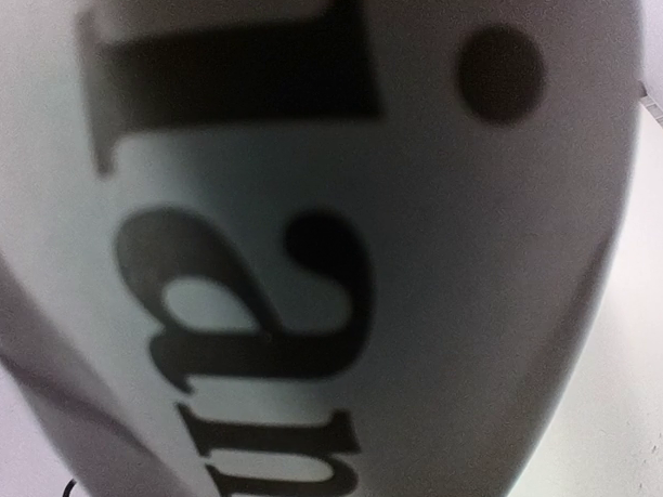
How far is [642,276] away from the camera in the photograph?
0.285 m

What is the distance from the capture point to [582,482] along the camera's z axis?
22.8 cm

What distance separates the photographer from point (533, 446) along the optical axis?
0.900 feet

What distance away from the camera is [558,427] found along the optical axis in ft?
0.884

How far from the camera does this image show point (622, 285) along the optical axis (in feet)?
0.972

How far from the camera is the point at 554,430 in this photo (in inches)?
10.65

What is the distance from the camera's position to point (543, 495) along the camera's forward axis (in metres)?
0.242

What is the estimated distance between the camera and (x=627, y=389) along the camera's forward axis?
0.806ft
